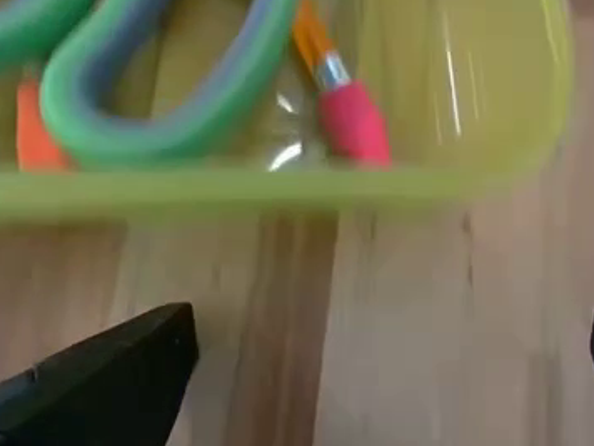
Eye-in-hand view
Between the orange marker at pixel <37, 131> and point <207, 338>, the distance is 5.1 centimetres.
The depth of the pink eraser at pixel <339, 99> is 11.8 centimetres.
The estimated depth of point <376, 166> from the camera is 12.0 centimetres.
